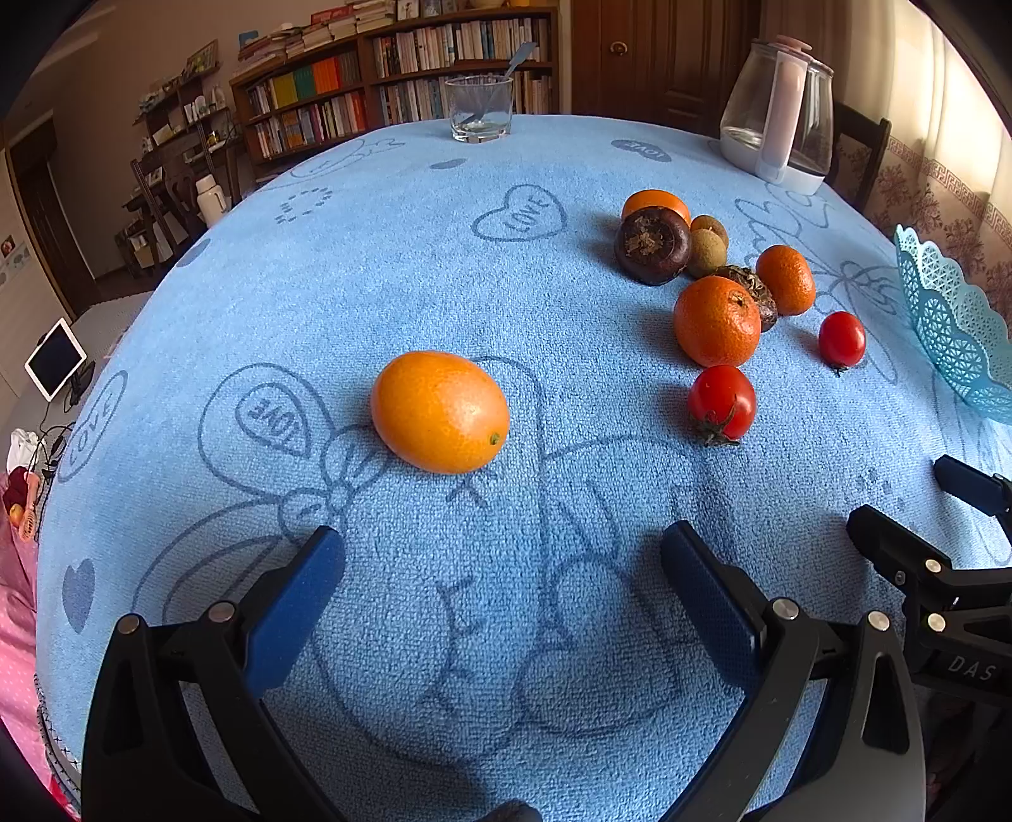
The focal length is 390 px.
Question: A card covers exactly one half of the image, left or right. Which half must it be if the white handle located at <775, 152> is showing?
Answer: left

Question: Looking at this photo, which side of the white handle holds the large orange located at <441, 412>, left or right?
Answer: left

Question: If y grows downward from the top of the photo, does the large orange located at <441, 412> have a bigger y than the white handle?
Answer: yes

